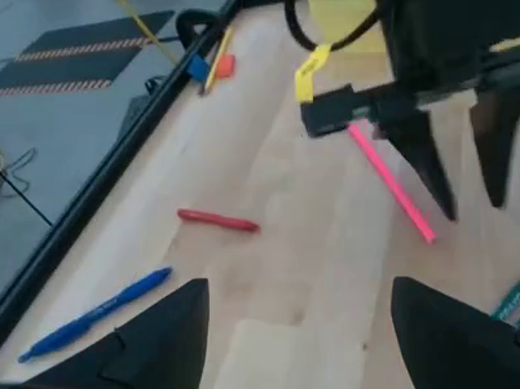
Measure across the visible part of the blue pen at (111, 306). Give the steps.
True span ≈ 14.0 cm
Endpoints: (19, 363), (171, 271)
Span in pixels = √((171 − 19)² + (363 − 271)²) = 178 px
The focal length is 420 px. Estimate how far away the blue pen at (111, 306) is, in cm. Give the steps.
Depth = focal length × true span ÷ span in pixels = 420 × 14.0 ÷ 178 = 33.0 cm
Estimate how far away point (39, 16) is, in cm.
418.9
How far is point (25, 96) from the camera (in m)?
2.97
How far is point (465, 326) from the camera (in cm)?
7.6
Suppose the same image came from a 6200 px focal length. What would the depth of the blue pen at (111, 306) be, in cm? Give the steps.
Depth = focal length × true span ÷ span in pixels = 6200 × 14.0 ÷ 178 = 487.6 cm
